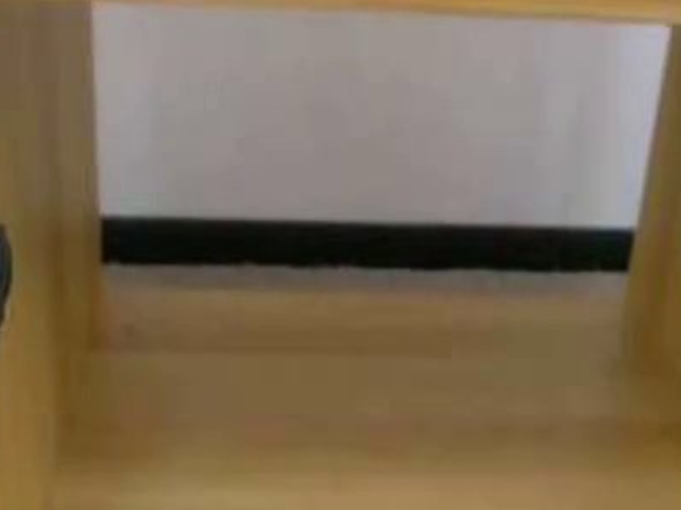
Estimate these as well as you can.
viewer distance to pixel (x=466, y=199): 1.124m
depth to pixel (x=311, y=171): 1.088m
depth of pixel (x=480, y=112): 1.085m
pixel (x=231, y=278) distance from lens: 1.079m
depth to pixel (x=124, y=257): 1.091m
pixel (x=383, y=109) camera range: 1.070m
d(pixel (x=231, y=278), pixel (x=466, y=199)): 0.321m
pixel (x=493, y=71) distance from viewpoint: 1.069m
